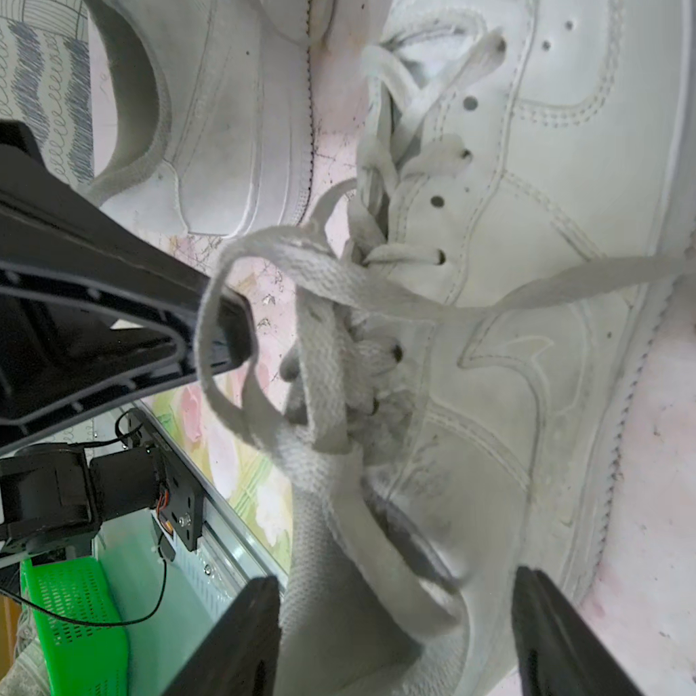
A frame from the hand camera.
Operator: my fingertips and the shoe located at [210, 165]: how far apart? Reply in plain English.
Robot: The shoe located at [210, 165] is located 21.5 centimeters from the end effector's fingertips.
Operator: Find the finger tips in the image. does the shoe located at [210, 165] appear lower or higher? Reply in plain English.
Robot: In the image, the shoe located at [210, 165] appears higher than the finger tips.
